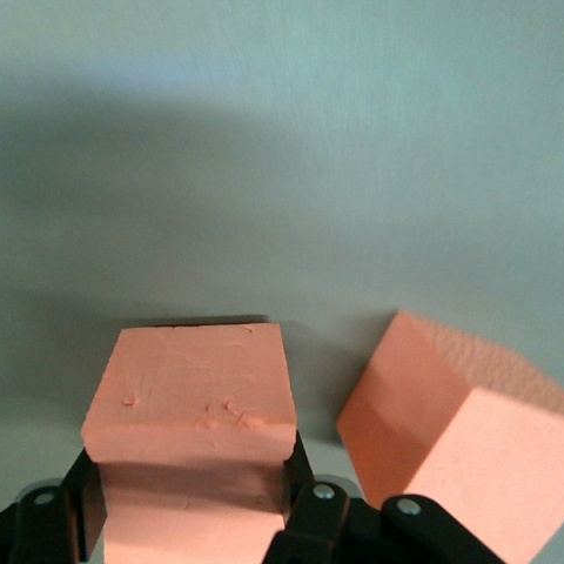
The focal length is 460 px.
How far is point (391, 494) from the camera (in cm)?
15.3
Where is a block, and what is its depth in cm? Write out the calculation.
Position in the image: (190, 425)
Opposite edges: (85, 443), (294, 443)
Size in pixels = 294 - 85 = 209 px
Actual size ≈ 5.9 cm
Depth = focal length * actual size / size in pixels = 460 * 5.9 / 209 = 13.0 cm
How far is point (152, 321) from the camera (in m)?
0.19
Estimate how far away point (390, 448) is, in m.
0.16
